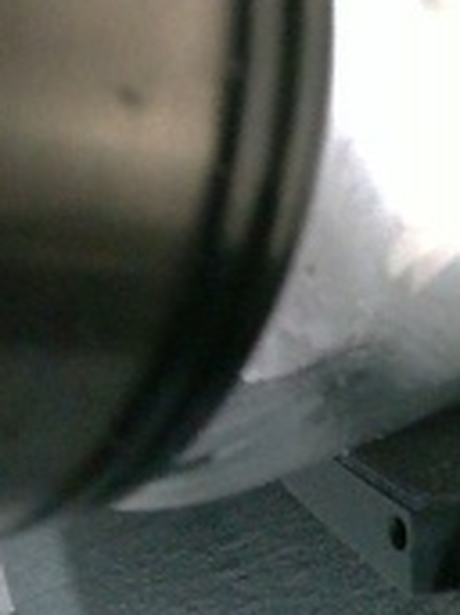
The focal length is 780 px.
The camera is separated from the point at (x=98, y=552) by 0.18 meters.
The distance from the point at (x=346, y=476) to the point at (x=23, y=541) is 0.14 meters.
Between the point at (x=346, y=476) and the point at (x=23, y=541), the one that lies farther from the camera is the point at (x=23, y=541).
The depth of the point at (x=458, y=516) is 0.07 meters.
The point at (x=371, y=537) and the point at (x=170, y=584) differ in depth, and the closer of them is the point at (x=371, y=537).
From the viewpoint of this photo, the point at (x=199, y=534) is 0.16 meters away.
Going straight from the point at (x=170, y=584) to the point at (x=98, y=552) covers 0.02 meters.
